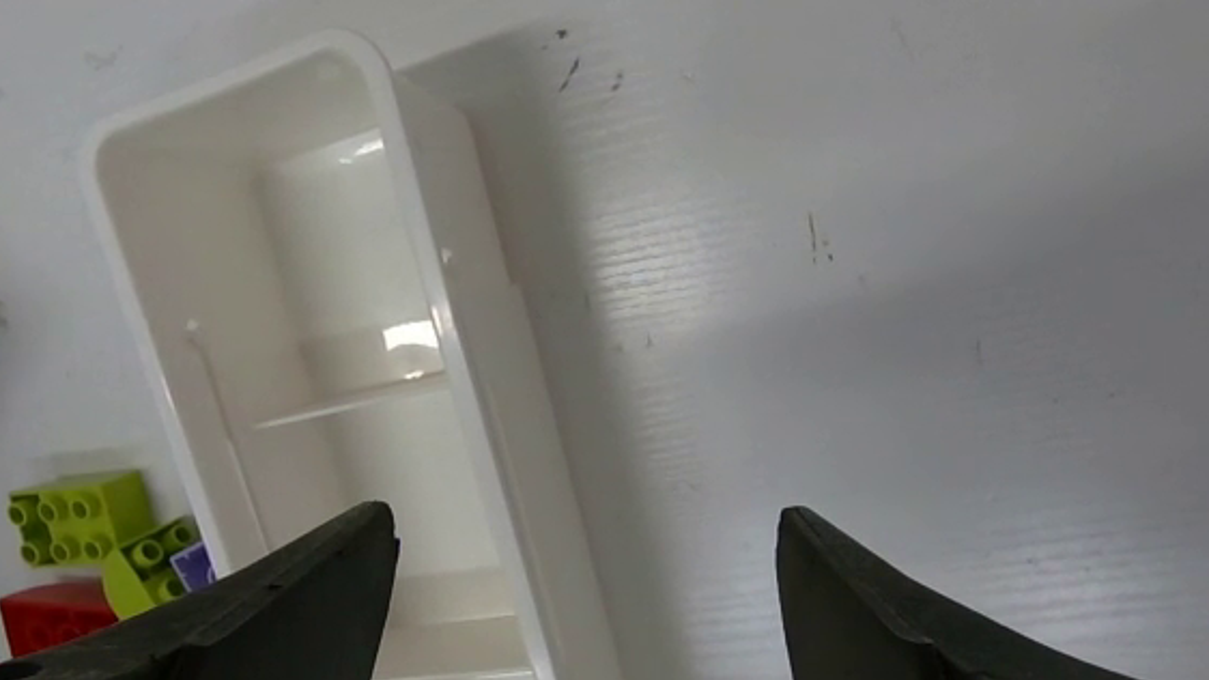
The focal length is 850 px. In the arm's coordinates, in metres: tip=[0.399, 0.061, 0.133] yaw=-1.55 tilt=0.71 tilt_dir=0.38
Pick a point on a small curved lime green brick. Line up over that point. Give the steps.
Small curved lime green brick: pixel (72, 519)
Going straight down, the gripper lands at: (708, 401)
Error right in the image ≈ -0.237 m
Error up in the image ≈ -0.056 m
Image right, in the arm's axes = (cos(yaw), sin(yaw)) = (cos(-1.55), sin(-1.55)) = (0.021, -1.000)
Image up, in the arm's axes = (-sin(yaw), cos(yaw)) = (1.000, 0.021)
Move = error right × image right + error up × image up = -0.237 × (0.021, -1.000) + (-0.056) × (1.000, 0.021) = (-0.061, 0.236) m
Target = tip + move = (0.399, 0.061) + (-0.061, 0.236) = (0.338, 0.297) m
Length of the move = √((-0.061)² + 0.236²) = 0.244 m
Lined up before moving (within 0.02 m)? 0.244 ≥ 0.02, so no
